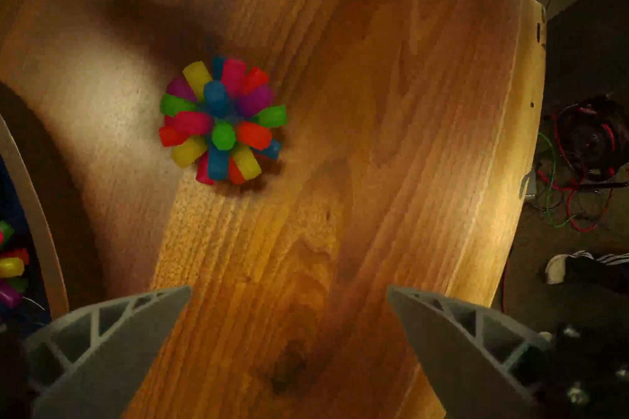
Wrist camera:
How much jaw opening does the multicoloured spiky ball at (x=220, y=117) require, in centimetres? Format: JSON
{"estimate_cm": 7.0}
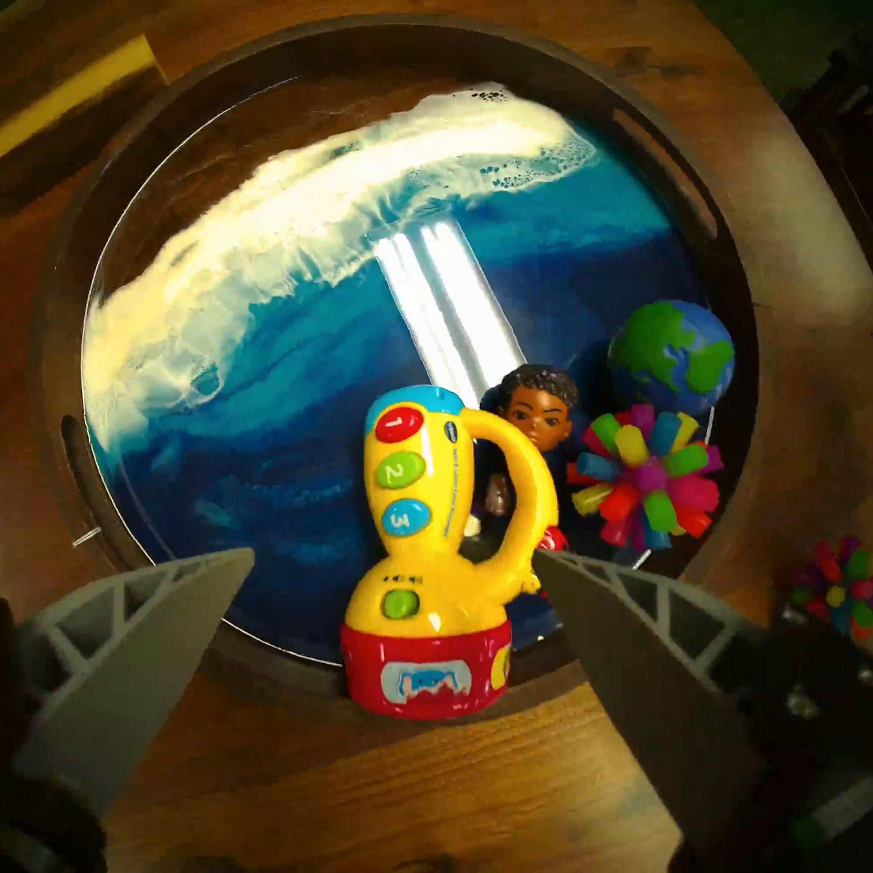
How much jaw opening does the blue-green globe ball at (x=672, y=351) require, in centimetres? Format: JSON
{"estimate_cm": 6.0}
